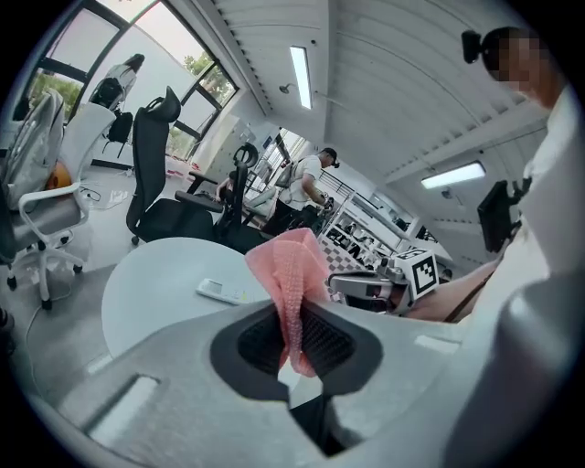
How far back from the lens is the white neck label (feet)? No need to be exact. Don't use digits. white neck label not visible
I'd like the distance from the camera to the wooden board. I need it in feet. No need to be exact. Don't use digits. not in frame
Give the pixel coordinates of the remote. [223, 291]
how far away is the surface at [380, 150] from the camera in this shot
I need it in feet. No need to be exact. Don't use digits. eight feet
